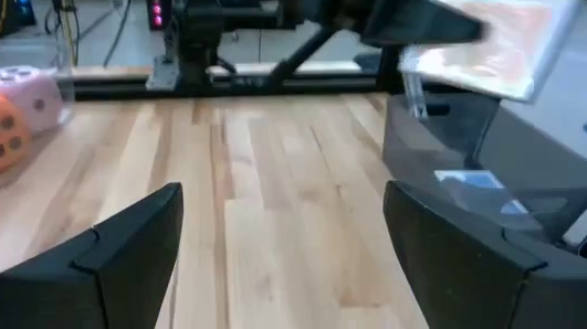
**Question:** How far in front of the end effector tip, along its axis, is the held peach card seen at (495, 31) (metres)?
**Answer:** 0.150 metres

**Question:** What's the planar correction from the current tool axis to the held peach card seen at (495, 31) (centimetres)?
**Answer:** right by 15.1 centimetres, up by 3.9 centimetres

